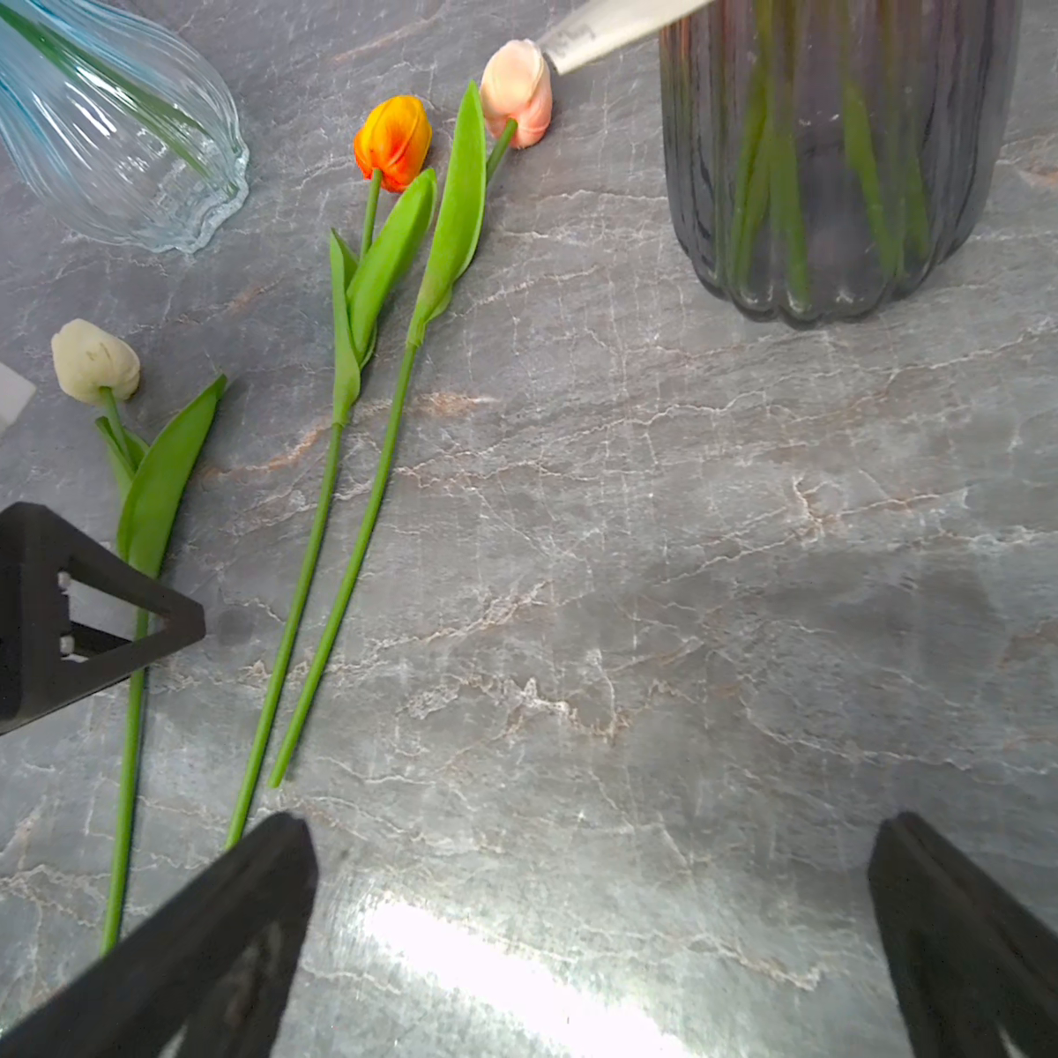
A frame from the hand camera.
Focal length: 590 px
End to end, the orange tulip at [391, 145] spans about 1.7 inches.
